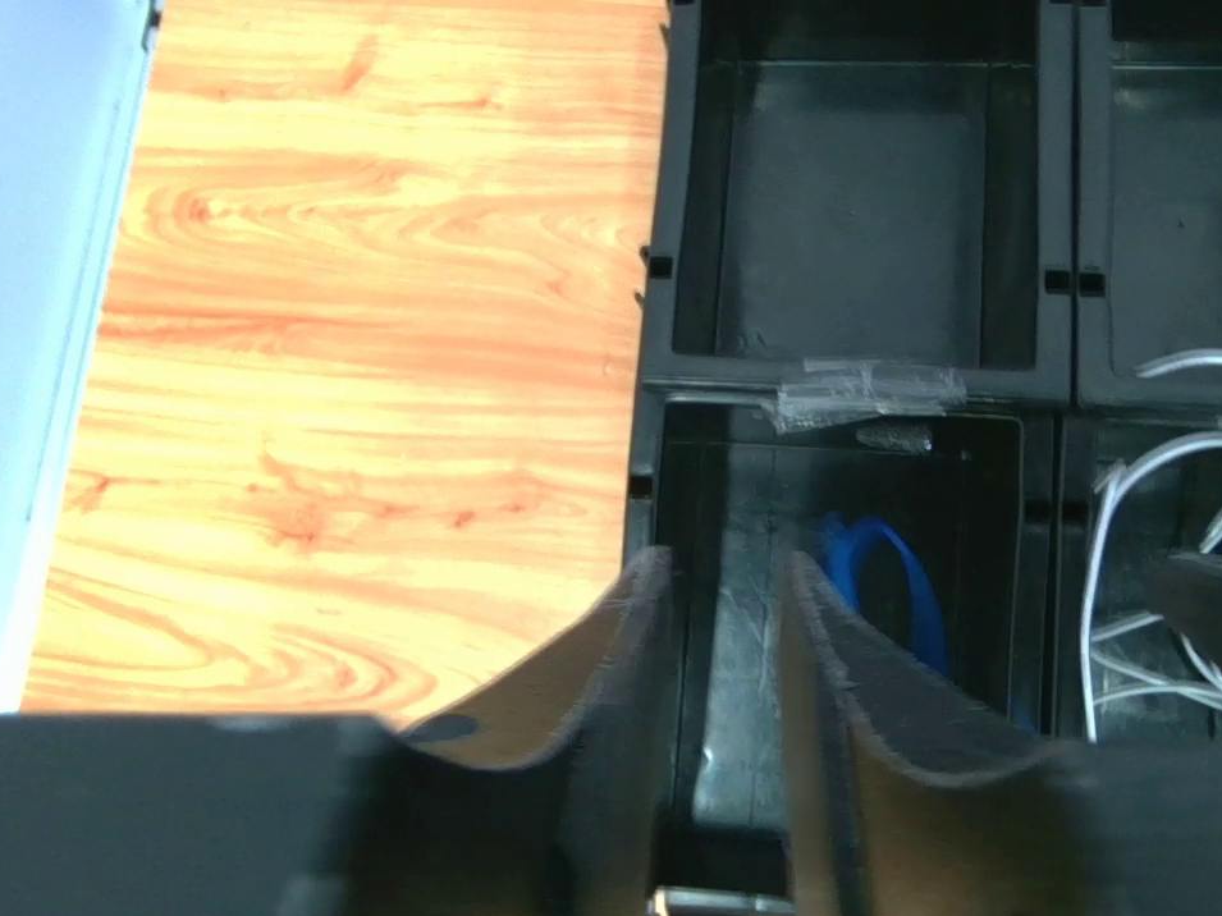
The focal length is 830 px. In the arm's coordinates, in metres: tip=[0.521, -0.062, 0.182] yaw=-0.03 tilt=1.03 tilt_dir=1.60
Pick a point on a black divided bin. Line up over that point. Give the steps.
Black divided bin: pixel (861, 215)
Going straight down, the gripper lands at: (768, 587)
Offset right in the picture ≈ 0.036 m
Offset up in the picture ≈ 0.143 m
Picture right, in the arm's axes = (cos(yaw), sin(yaw)) = (cos(-0.03), sin(-0.03)) = (1.000, -0.030)
Picture up, in the arm's axes = (-sin(yaw), cos(yaw)) = (0.030, 1.000)
Move = offset right · picture right + offset up · picture up = 0.036 · (1.000, -0.030) + 0.143 · (0.030, 1.000) = (0.040, 0.142) m
Goal = tip + move = (0.521, -0.062) + (0.040, 0.142) = (0.561, 0.080) m
Length of the move = √(0.040² + 0.142²) = 0.148 m
Lined up before the move (within 0.02 m)? 0.148 ≥ 0.02, so no
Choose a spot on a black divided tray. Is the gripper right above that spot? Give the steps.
Black divided tray: pixel (1026, 193)
Going straight down, the gripper lands at: (768, 587)
Offset right in the picture ≈ 0.080 m
Offset up in the picture ≈ 0.115 m
Picture right, in the arm's axes = (cos(yaw), sin(yaw)) = (cos(-0.03), sin(-0.03)) = (1.000, -0.030)
Picture up, in the arm's axes = (-sin(yaw), cos(yaw)) = (0.030, 1.000)
Move = offset right · picture right + offset up · picture up = 0.080 · (1.000, -0.030) + 0.115 · (0.030, 1.000) = (0.083, 0.113) m
Goal = tip + move = (0.521, -0.062) + (0.083, 0.113) = (0.604, 0.051) m
Length of the move = √(0.083² + 0.113²) = 0.140 m
Lined up (within 0.02 m)? 0.140 ≥ 0.02, so no
